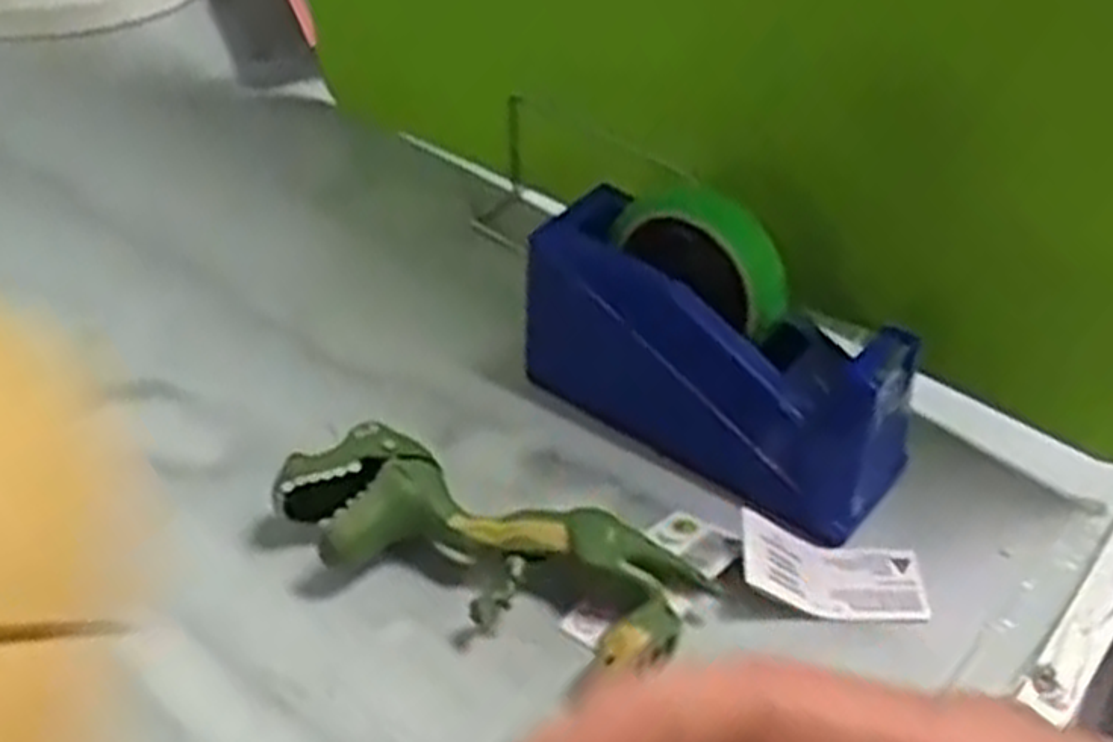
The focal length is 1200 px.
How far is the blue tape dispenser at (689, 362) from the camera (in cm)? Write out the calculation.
Opposite edges: (527, 266), (908, 458)
Physical size ≈ 21.8 cm
Apparent size = √((908 - 527)² + (458 - 266)²) = 427 px
Depth = focal length × physical size / apparent size = 1200 × 21.8 / 427 = 61.3 cm
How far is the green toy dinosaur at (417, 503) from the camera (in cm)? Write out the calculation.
Opposite edges: (278, 473), (682, 630)
Physical size ≈ 19.9 cm
Apparent size = √((682 - 278)² + (630 - 473)²) = 433 px
Depth = focal length × physical size / apparent size = 1200 × 19.9 / 433 = 55.2 cm
